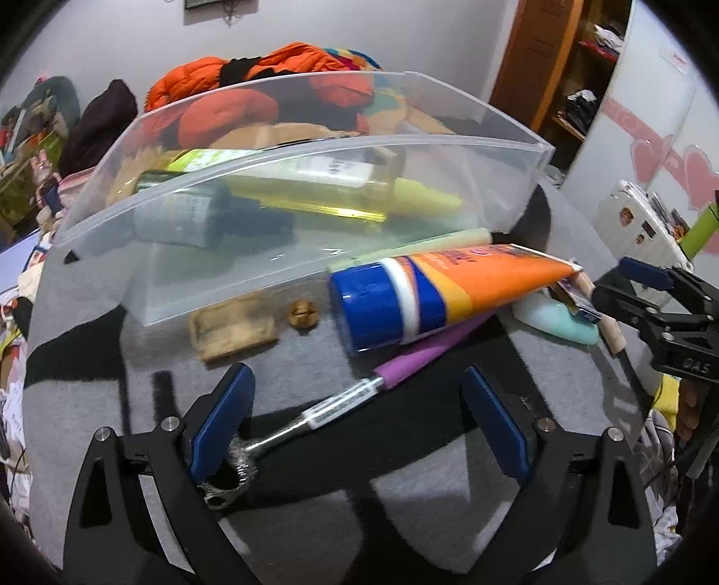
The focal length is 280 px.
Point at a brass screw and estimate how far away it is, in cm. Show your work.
Pixel: (304, 312)
Edges: (288, 314), (318, 314)
Span in pixels = 318 - 288 = 30 px
Real span ≈ 1.4 cm
Distance from the camera = focal length × real span / span in pixels = 280 × 1.4 / 30 = 13.1 cm
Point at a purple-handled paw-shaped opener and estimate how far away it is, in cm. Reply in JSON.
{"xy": [333, 410], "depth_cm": 10.2}
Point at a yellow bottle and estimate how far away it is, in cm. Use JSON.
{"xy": [315, 198], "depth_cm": 10.6}
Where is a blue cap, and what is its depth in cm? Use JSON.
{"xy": [367, 306], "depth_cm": 10.0}
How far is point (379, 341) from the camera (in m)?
0.104
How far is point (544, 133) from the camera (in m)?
1.040
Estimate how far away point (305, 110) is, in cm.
19.7
